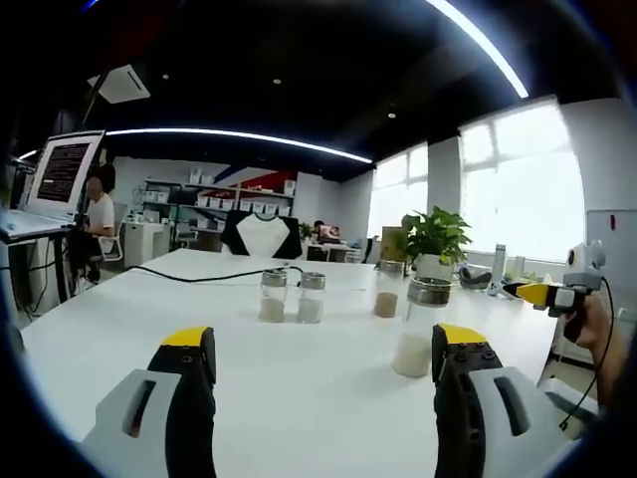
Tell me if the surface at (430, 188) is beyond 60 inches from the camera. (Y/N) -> Y
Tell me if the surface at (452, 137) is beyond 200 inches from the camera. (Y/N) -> N
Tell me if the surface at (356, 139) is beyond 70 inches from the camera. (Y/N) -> Y
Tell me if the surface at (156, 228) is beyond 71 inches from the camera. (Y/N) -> Y
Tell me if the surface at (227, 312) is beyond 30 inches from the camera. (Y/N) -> N
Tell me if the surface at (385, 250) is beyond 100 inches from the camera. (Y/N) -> N
